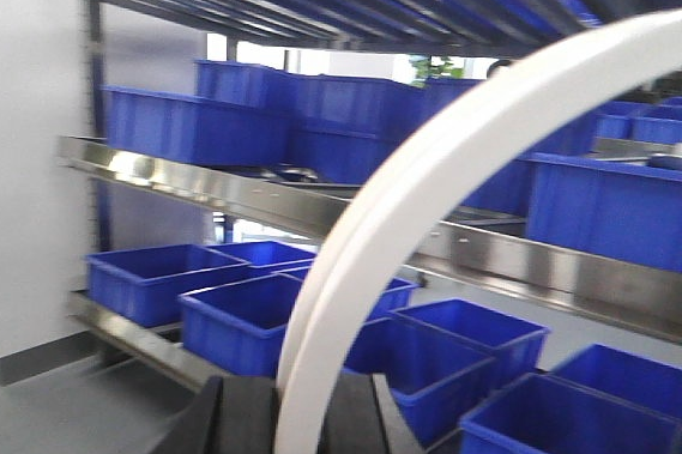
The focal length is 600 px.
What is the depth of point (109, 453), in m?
1.944
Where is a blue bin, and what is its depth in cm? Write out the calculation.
Location: (139, 284)
Edge pixels: (89, 293), (246, 277)
Size in the image = sqrt((246 - 89)**2 + (293 - 277)**2) = 158 px
True size ~ 54.3 cm
Distance from the camera = focal length * true size / size in the image = 600 * 54.3 / 158 = 206.2 cm
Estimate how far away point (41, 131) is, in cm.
204.7
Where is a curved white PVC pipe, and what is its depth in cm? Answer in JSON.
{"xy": [512, 110], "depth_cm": 8.1}
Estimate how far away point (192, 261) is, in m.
2.392
